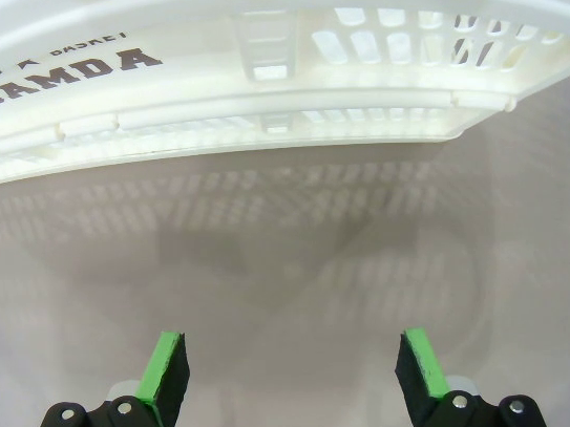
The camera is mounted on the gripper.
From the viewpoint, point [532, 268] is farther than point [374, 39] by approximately 0.124 m.
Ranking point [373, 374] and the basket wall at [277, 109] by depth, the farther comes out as point [373, 374].
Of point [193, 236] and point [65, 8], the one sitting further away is point [193, 236].
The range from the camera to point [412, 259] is 0.224 m.
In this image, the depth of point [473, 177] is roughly 0.224 m.
